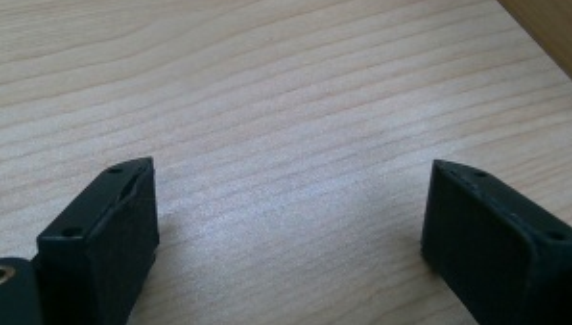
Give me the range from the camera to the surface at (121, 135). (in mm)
120 mm.
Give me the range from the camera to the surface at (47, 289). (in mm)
60 mm.
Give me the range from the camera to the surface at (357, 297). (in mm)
103 mm.
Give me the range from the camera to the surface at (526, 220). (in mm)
66 mm.
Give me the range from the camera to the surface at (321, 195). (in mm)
116 mm.
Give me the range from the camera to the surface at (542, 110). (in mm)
136 mm.
